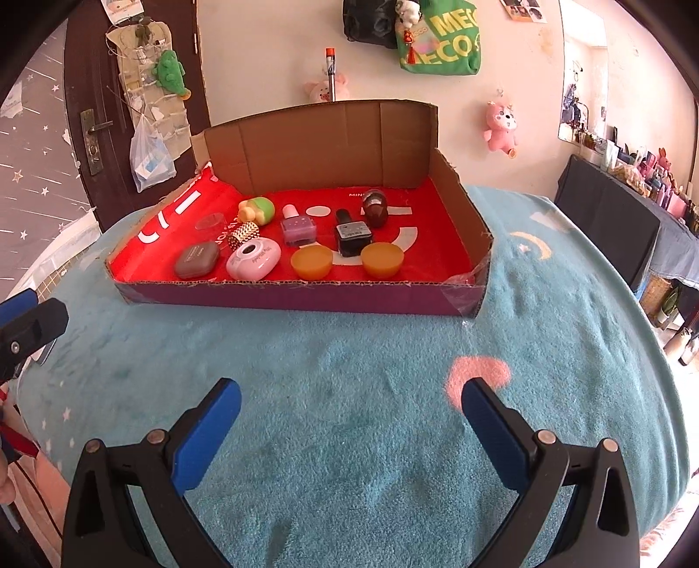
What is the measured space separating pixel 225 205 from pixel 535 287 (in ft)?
1.394

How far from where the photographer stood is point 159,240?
0.890 ft

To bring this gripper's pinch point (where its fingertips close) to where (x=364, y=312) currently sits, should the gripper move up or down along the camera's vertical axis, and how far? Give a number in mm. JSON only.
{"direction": "up", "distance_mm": 29}

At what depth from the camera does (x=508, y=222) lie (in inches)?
12.27

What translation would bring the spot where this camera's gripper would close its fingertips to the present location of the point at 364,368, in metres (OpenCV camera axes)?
(0.008, 0.006, 0.043)

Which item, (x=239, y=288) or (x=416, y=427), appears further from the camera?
(x=239, y=288)

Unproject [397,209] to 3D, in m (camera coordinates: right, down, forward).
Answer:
(0.061, -0.121, 0.325)

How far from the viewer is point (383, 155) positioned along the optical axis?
1.108 feet

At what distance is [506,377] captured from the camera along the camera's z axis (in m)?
0.154

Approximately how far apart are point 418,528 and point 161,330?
253 millimetres

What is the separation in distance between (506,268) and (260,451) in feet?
0.865

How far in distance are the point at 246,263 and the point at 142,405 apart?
0.151m

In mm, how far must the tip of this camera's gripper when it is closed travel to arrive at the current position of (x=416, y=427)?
52

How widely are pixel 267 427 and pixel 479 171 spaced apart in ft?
4.277

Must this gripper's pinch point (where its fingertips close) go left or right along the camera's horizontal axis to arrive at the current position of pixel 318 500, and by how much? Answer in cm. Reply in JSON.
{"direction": "left", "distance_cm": 1.8}

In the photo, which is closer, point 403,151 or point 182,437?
point 182,437

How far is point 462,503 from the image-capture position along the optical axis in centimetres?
10.3

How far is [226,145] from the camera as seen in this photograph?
0.338m

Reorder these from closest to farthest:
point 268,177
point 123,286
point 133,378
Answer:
point 133,378, point 123,286, point 268,177

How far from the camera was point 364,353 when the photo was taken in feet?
0.594

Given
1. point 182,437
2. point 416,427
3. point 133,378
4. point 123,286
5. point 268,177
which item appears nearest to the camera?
point 182,437

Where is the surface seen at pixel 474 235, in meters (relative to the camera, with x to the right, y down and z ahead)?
(0.091, -0.050, 0.177)

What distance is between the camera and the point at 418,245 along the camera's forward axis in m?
0.262

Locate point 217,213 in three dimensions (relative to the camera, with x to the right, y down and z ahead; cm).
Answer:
(-19.3, -13.0, 33.9)

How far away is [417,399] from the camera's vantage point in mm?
153

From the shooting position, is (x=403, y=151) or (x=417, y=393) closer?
(x=417, y=393)

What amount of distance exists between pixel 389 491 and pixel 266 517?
0.068m
